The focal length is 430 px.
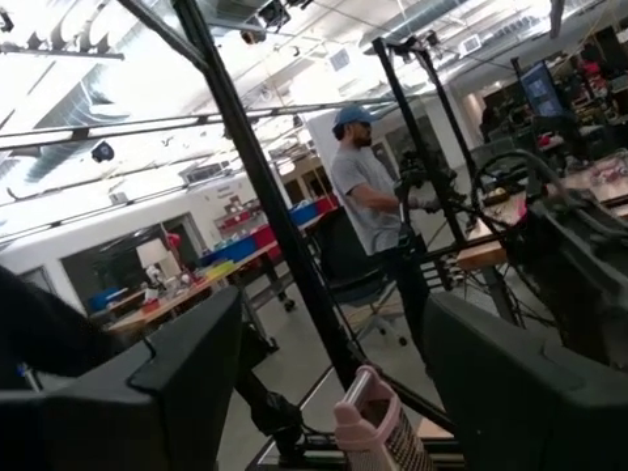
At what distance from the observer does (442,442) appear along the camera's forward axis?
2.575 feet

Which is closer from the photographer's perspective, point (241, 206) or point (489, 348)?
point (489, 348)

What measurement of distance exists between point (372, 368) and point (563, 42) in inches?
236.03

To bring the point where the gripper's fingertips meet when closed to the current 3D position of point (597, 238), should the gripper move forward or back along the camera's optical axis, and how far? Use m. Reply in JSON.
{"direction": "forward", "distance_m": 0.234}

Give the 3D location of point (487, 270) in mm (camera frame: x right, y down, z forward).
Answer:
(766, 153, 1918)

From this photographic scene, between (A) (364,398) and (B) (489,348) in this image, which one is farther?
(A) (364,398)

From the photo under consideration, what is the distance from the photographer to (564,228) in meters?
0.409

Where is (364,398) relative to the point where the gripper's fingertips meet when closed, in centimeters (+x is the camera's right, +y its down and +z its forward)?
(7.0, 22.7, 53.5)

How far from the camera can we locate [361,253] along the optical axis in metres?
3.502

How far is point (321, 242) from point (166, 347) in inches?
140.34

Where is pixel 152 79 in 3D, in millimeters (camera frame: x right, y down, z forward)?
(-1260, -1219, 3239)

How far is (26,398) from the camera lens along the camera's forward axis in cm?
3.4

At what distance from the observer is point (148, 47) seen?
2.845 m

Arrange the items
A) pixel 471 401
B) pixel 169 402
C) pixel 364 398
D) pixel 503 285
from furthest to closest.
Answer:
pixel 503 285 → pixel 364 398 → pixel 471 401 → pixel 169 402

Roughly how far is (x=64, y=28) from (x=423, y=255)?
2291 mm

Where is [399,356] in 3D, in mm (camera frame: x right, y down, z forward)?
(632, 895, 3185)

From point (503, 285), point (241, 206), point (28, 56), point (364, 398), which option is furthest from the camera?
point (241, 206)

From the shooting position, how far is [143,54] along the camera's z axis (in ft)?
9.460

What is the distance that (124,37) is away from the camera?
2.638 metres

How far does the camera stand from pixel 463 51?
5.267 meters

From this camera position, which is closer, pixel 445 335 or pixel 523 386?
pixel 523 386

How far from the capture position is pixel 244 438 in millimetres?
2985

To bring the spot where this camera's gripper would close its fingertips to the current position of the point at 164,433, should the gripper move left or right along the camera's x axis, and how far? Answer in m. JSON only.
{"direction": "left", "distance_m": 0.027}

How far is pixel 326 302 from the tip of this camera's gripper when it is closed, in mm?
673

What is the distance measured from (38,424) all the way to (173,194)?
5313 mm

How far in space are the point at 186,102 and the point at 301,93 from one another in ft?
6.054

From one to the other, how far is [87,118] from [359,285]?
8.365 feet
